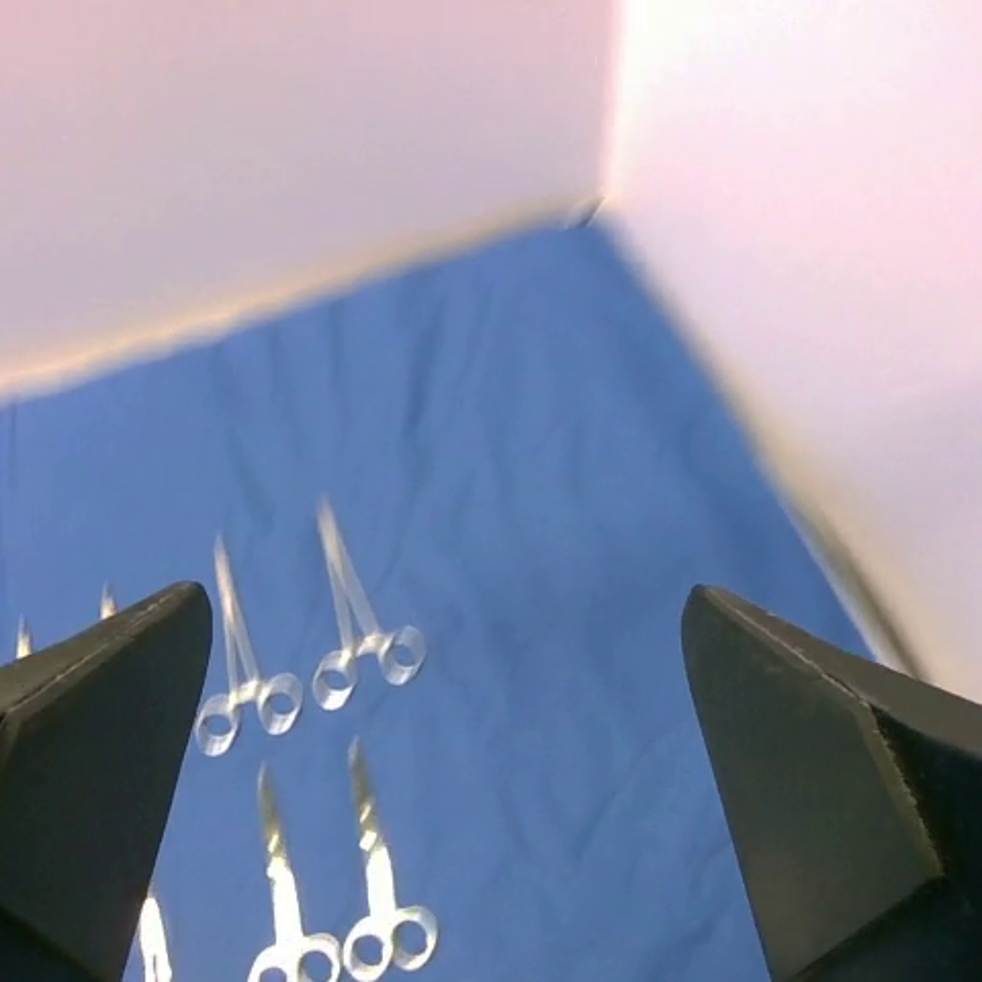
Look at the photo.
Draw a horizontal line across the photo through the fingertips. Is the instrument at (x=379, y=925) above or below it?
The instrument at (x=379, y=925) appears below the fingertips in the photo.
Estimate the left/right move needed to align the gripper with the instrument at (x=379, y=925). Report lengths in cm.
It comes to 3.7 cm to the left.
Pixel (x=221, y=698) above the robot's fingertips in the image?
No.
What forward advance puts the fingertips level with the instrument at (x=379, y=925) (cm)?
2.7 cm.
